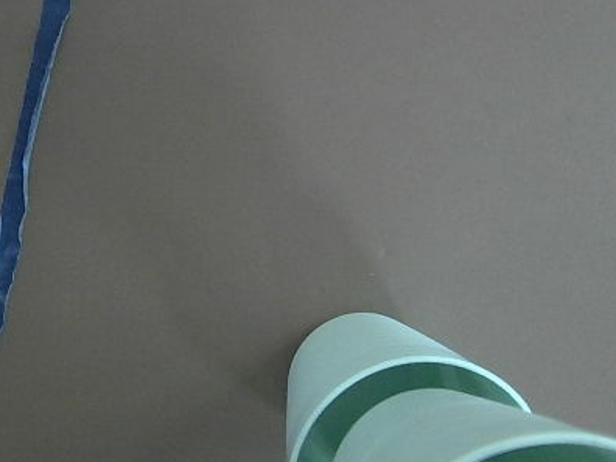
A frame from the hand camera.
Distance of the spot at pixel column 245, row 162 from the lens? The distance from the camera to the spot at pixel column 245, row 162 is 27.1cm.
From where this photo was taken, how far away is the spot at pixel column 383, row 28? In camera coordinates, the spot at pixel column 383, row 28 has a depth of 27.0cm.
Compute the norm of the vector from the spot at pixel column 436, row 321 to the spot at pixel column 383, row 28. The direct distance between the spot at pixel column 436, row 321 and the spot at pixel column 383, row 28 works out to 11.6cm.
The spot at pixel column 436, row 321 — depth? The z-distance from the camera to the spot at pixel column 436, row 321 is 29.2cm.
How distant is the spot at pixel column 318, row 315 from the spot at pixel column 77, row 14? Measured in 3D, the distance from the spot at pixel column 77, row 14 to the spot at pixel column 318, row 315 is 14.3cm.
